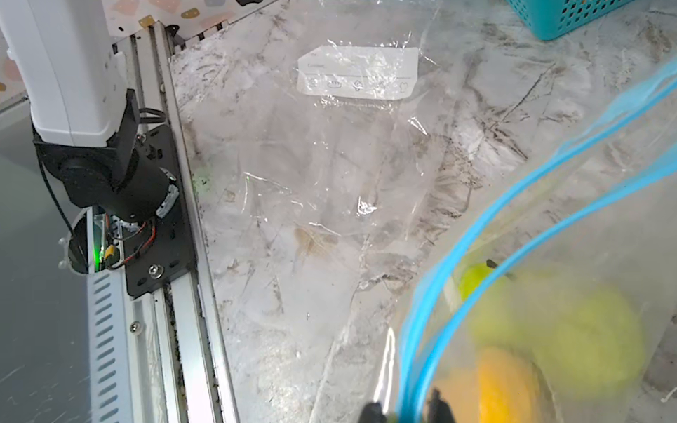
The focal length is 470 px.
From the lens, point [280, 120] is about 22 in away.
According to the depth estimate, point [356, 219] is 18 in from the camera.
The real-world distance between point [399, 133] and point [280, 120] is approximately 6 in.
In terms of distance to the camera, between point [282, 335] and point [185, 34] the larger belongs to point [185, 34].
